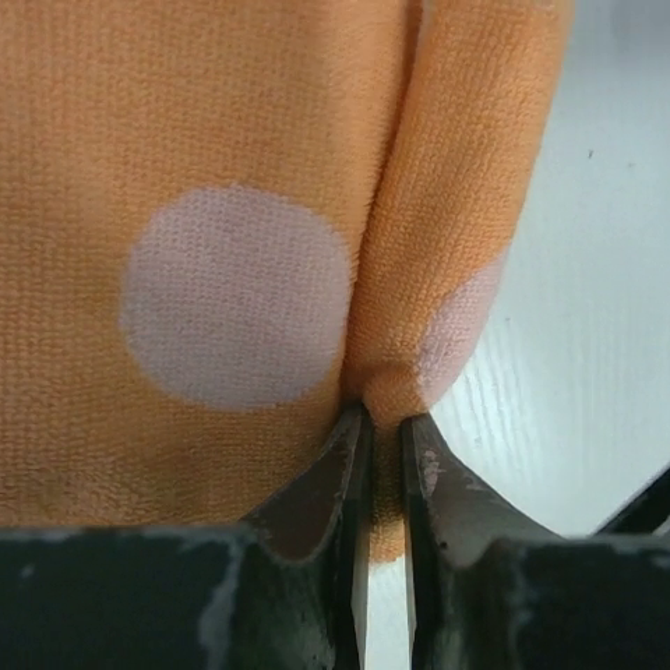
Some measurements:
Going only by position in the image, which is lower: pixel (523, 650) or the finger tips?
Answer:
pixel (523, 650)
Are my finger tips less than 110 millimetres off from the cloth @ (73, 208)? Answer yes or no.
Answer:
yes
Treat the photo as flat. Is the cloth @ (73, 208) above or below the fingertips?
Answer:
above
